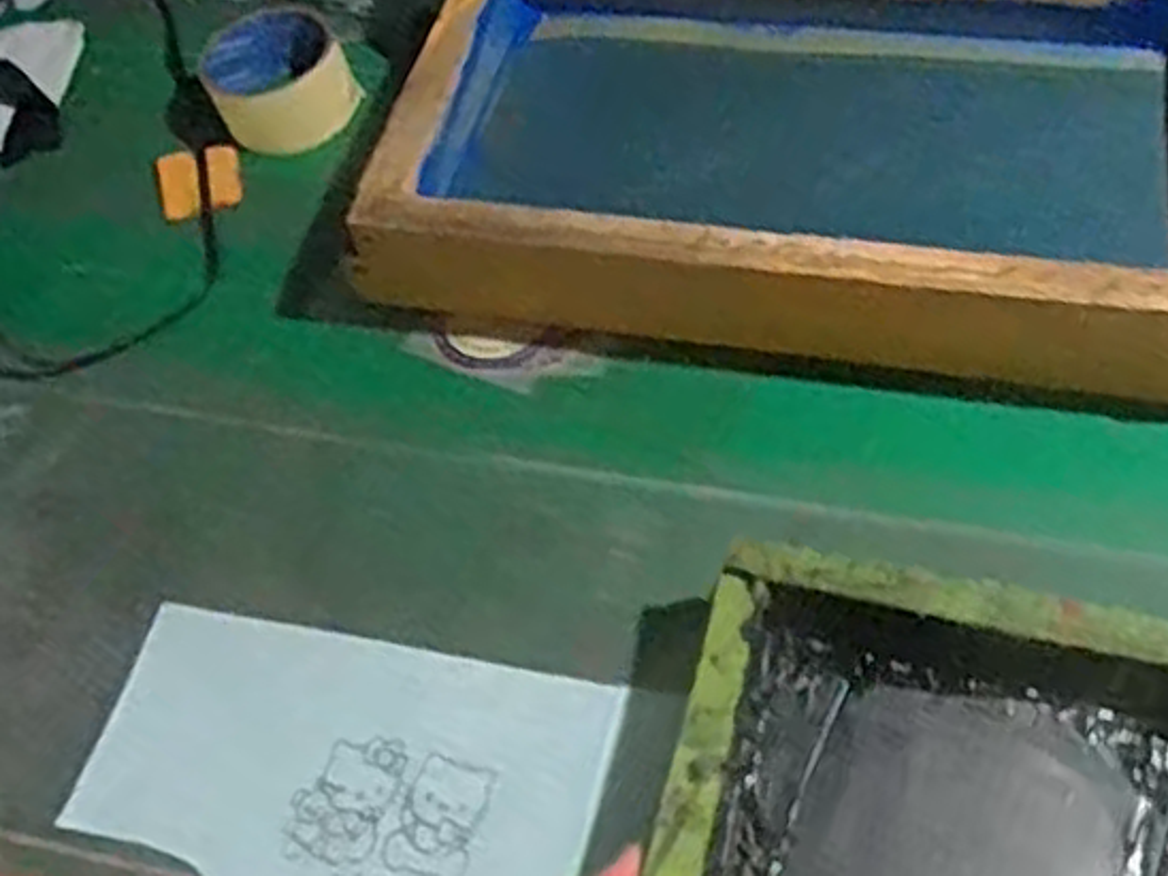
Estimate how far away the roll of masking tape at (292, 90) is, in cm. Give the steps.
Opposite edges: (241, 17), (317, 149)
Actual span ≈ 9.7 cm
Apparent span = √((317 - 241)² + (149 - 17)²) = 152 px
Focal length ≈ 1250 px
Depth = focal length · actual span / apparent span = 1250 · 9.7 / 152 = 79.8 cm
